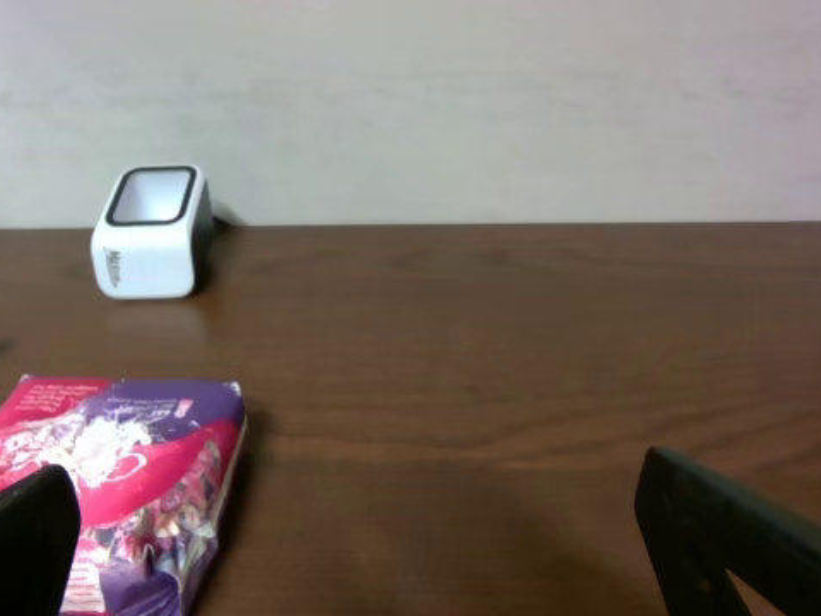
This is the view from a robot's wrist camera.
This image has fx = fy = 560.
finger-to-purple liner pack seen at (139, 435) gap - 192 millimetres
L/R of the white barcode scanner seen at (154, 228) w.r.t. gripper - left
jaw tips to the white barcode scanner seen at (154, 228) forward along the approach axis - 382 millimetres
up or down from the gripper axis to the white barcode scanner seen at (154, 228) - down
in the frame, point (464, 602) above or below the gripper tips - below
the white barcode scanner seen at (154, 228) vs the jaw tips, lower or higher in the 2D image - higher
